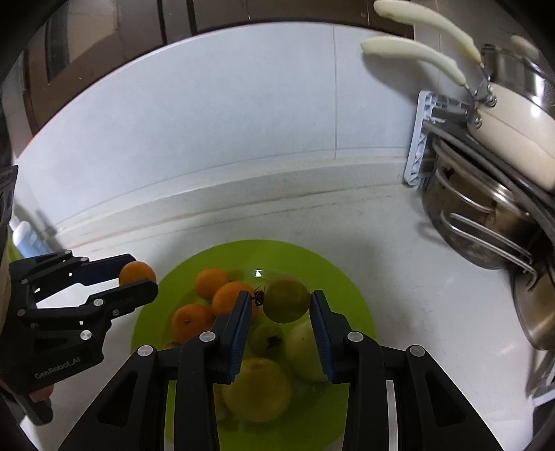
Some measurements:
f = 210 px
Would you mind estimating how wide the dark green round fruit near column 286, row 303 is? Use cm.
2.6
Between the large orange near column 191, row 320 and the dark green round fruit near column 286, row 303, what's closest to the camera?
dark green round fruit
